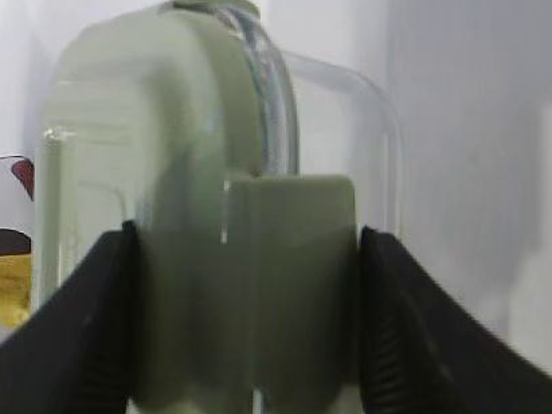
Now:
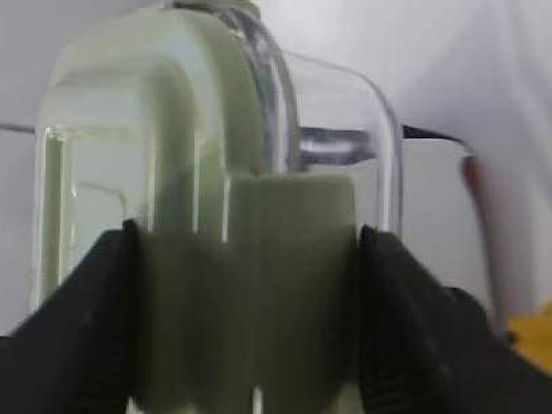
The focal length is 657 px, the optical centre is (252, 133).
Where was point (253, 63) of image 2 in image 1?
moved
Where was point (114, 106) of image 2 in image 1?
moved
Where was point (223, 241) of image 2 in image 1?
moved
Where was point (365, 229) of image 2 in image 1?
on the gripper
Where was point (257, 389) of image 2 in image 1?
moved
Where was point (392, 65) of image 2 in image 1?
[27, 109]
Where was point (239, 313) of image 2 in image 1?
moved
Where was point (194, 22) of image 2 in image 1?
moved
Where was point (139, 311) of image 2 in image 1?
on the gripper
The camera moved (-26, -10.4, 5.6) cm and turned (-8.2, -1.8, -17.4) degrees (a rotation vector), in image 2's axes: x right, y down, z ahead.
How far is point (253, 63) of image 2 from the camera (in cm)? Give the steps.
Same point in image 1: it moved, so can't triangulate
Estimated depth ≈ 10.7 cm
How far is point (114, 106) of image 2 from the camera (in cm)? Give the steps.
Same point in image 1: it moved, so can't triangulate
Estimated depth ≈ 12.0 cm
